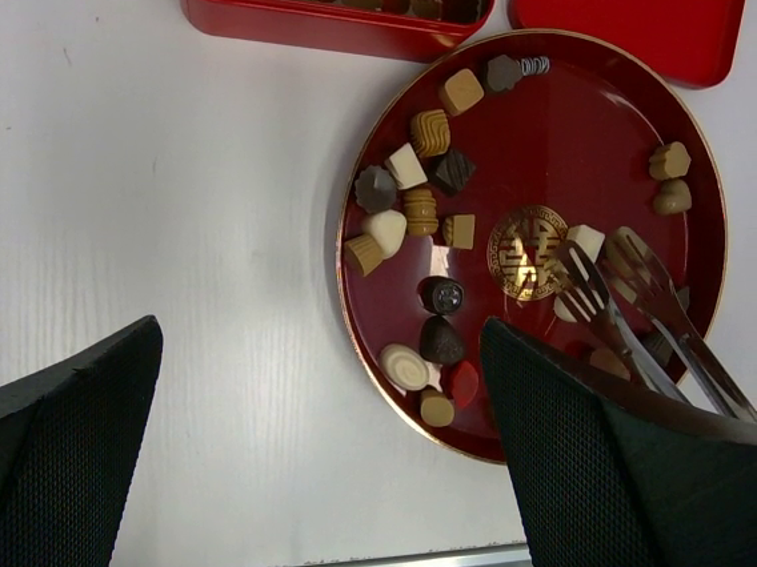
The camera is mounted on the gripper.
**Someone sees this photo directly on a screen. Which half, right or left, should they look at to find the red lid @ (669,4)?
Options: left | right**
right

**If the image were flipped top to bottom before planning, on which side, right or left, would the red box @ (248,13) appear?
Options: right | left**
left

**To centre the red lid in the frame, would a left or right pan of the camera help?
Options: right | left**
right

**If I add a logo on one half, which half keeps it off the part of the red box @ (248,13), left or right?
Options: right | left**
right

